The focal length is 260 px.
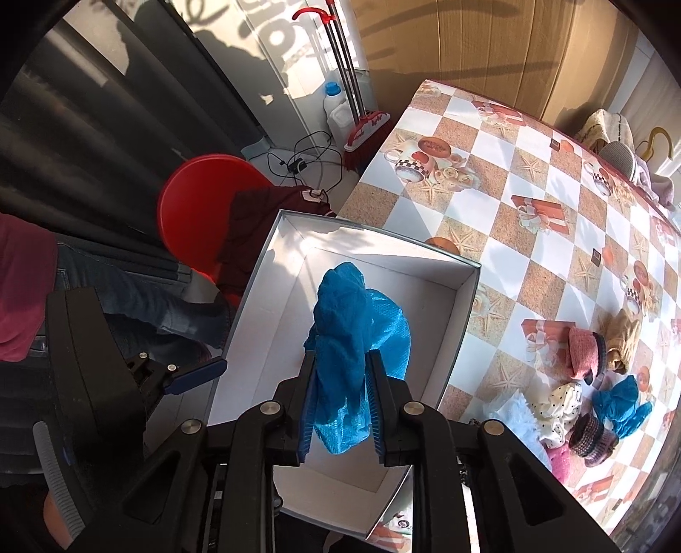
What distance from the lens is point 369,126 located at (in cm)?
77.5

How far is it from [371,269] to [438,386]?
0.520ft

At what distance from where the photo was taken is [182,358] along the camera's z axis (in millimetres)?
842

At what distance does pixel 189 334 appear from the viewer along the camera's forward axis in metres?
0.754

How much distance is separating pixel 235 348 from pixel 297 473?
186mm

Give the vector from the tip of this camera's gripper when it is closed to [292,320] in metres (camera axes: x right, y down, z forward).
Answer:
(-0.064, 0.001, 0.190)

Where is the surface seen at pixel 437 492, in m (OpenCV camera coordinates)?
(0.021, 0.046, 0.043)

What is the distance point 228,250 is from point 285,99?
1.930 ft

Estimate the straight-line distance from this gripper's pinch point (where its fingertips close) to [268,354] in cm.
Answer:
20.4

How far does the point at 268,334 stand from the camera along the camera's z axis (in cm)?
29.8

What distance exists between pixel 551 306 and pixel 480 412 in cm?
15.9

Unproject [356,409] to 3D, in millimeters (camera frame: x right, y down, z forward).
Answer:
(6, 51, 104)

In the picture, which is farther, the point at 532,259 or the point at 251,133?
the point at 251,133

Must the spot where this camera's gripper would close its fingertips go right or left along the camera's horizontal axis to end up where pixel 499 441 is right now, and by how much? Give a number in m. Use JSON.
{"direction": "right", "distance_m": 0.044}

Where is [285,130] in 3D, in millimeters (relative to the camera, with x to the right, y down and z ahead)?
(-242, -669, 938)

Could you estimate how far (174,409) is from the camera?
97.6 cm

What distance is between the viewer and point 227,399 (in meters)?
0.244

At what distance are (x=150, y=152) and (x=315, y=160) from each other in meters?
0.678

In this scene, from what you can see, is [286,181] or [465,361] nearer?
[465,361]

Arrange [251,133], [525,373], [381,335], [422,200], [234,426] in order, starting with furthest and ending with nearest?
[251,133] > [422,200] > [525,373] > [381,335] > [234,426]

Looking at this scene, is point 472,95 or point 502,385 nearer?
point 502,385

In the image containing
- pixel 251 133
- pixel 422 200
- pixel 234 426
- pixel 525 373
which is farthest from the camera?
pixel 251 133

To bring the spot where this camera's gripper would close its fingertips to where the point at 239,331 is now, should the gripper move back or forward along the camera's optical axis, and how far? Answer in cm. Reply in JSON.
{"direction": "forward", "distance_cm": 11.0}

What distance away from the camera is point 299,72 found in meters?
0.686

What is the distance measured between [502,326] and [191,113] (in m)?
1.100

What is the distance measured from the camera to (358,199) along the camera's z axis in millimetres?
342

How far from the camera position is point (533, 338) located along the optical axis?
254 millimetres
